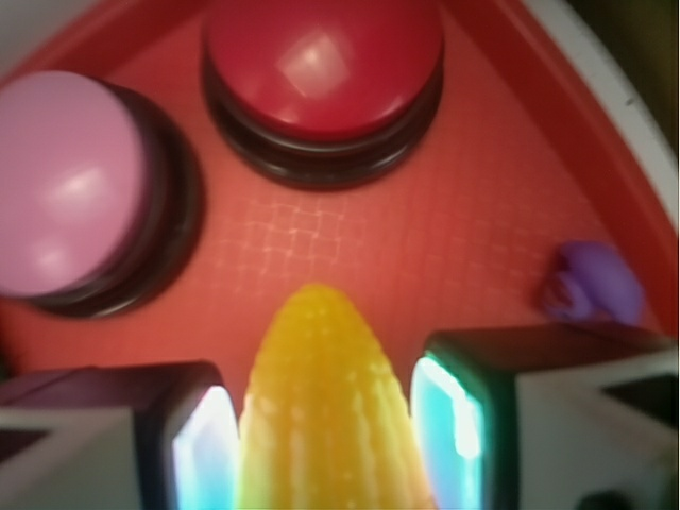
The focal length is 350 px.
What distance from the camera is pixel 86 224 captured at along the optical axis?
96 mm

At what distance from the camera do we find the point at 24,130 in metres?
0.096

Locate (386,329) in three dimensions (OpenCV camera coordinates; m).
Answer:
(0.023, 0.026, 0.128)

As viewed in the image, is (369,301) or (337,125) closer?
(337,125)

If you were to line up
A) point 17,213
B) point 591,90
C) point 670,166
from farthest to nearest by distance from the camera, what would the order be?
point 670,166
point 591,90
point 17,213

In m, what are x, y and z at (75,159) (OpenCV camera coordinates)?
(-0.071, -0.029, 0.096)

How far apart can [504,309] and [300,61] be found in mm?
111

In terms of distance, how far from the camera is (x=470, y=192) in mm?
133

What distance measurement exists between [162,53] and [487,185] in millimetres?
137

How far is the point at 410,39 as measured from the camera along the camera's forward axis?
0.099 meters

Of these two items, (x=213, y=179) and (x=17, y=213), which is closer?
(x=17, y=213)

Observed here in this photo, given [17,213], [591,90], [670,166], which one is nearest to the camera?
[17,213]

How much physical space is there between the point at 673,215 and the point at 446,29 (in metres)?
0.132

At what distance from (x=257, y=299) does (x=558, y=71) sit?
14.0 centimetres

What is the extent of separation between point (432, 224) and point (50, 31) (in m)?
0.183

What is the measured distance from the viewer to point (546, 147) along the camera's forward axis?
135 millimetres

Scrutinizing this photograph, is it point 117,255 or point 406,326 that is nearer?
point 117,255

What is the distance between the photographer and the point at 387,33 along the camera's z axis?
0.097 m

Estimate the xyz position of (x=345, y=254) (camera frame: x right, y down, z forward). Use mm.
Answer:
(8, -2, 130)

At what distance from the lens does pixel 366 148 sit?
4.32 inches

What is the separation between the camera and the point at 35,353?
12.6 centimetres

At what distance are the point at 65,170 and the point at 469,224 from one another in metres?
0.135

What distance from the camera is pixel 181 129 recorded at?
131mm
